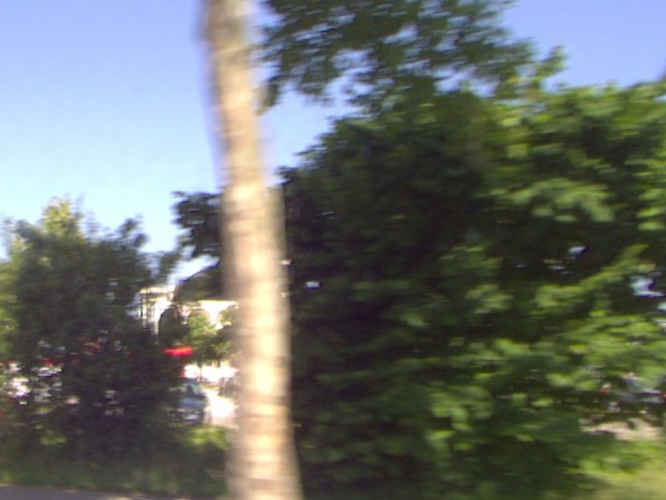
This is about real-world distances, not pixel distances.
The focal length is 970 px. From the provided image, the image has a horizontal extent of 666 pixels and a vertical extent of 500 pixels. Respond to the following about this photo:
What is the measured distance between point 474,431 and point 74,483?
545 centimetres

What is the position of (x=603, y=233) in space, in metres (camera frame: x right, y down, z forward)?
(3.34, -0.15, 13.70)

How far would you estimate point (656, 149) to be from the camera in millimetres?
11760

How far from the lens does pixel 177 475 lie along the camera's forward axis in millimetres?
13645

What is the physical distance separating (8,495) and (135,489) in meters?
1.75

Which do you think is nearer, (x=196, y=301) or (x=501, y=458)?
(x=501, y=458)

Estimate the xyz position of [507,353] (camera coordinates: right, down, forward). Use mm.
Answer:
(1858, 1110, 11357)

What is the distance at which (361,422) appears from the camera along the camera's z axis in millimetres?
11562

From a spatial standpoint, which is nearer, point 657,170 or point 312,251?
point 657,170

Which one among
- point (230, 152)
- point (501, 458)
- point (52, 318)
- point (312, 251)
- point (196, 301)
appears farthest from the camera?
point (196, 301)

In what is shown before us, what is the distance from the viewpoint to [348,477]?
11.4 m

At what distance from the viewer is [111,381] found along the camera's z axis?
14.1 m

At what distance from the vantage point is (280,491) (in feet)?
19.2

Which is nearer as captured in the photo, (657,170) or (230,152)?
(230,152)

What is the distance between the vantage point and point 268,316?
587 cm

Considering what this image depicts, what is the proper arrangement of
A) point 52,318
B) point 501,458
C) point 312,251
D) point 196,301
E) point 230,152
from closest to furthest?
1. point 230,152
2. point 501,458
3. point 312,251
4. point 52,318
5. point 196,301

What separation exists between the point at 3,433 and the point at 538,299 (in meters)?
8.65

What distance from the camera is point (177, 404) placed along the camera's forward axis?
14.6 metres

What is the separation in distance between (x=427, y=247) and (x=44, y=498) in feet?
18.9

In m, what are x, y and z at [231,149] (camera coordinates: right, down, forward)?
(-0.60, -0.57, 5.89)

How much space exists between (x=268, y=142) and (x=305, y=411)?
6.53m

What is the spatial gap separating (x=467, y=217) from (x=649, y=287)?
281 cm

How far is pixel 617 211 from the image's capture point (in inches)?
472
